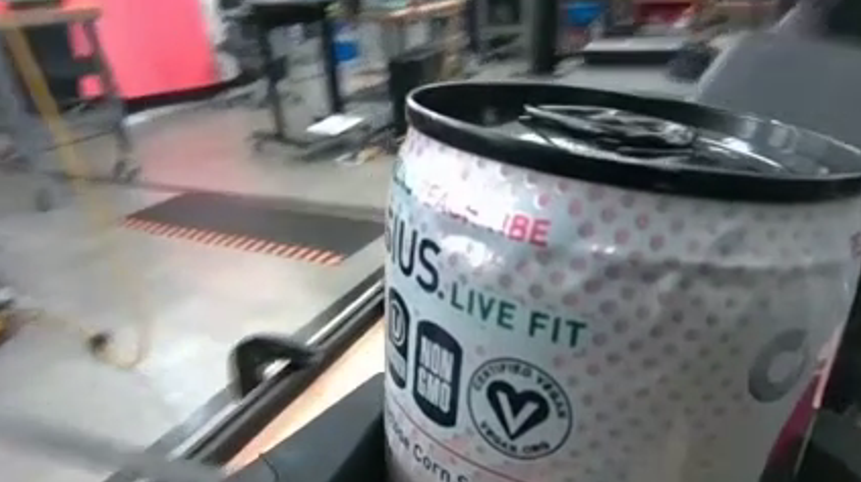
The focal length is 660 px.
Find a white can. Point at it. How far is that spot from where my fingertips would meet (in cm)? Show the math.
Where the fingertips would meet: at (569, 404), depth ~ 11.0 cm
White can: at (621, 289), depth ~ 5.7 cm
Forward = object depth - fingertip depth = 5.7 - 11.0 = -5.3 cm
Right of the fingertips ~ 0.0 cm
Down from the fingertips ~ -1.9 cm
Distance = sqrt(forward**2 + right**2 + down**2) = sqrt((-5.3)**2 + 0.0**2 + (-1.9)**2) = 5.6 cm
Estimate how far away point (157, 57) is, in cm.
465.6
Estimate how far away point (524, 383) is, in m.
0.062
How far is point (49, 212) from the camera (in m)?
3.474
